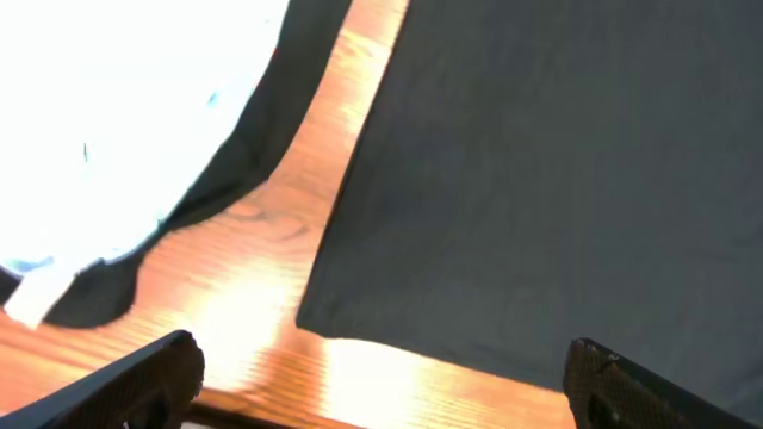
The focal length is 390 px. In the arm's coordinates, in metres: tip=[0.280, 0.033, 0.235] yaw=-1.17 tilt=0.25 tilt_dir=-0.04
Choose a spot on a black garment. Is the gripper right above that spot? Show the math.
Black garment: at (546, 222)
Spot straight below the gripper: (351, 188)
Error right in the image ≈ 0.180 m
Error up in the image ≈ -0.032 m
Image right, in the arm's axes = (cos(yaw), sin(yaw)) = (cos(-1.17), sin(-1.17)) = (0.390, -0.921)
Image up, in the arm's axes = (-sin(yaw), cos(yaw)) = (0.921, 0.390)
Move = error right × image right + error up × image up = 0.180 × (0.390, -0.921) + (-0.032) × (0.921, 0.390) = (0.041, -0.178) m
Target = tip + move = (0.280, 0.033) + (0.041, -0.178) = (0.321, -0.145) m
Distance to move = √(0.041² + (-0.178)²) = 0.183 m
Lined up (within 0.02 m)? 0.183 ≥ 0.02, so no
